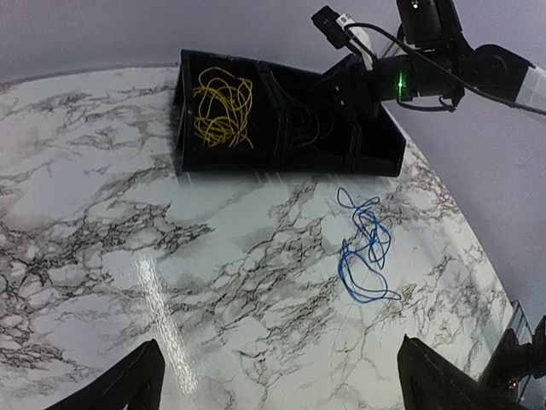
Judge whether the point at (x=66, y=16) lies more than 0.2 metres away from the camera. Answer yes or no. yes
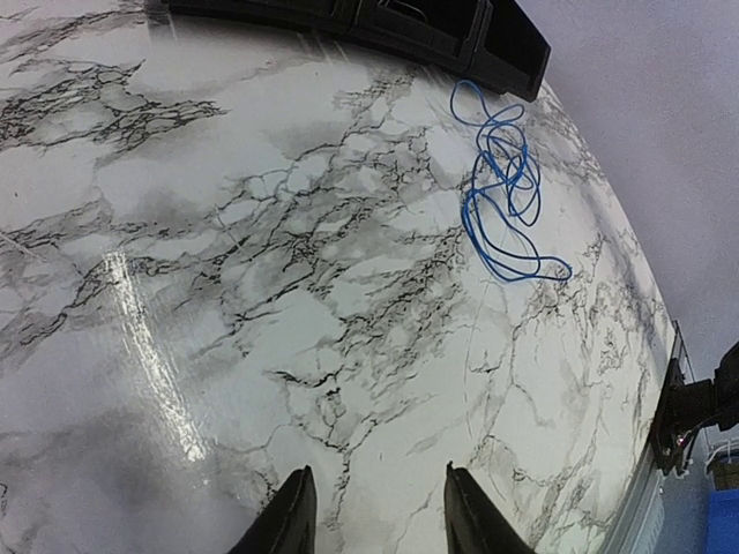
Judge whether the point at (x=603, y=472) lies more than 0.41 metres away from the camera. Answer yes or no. no
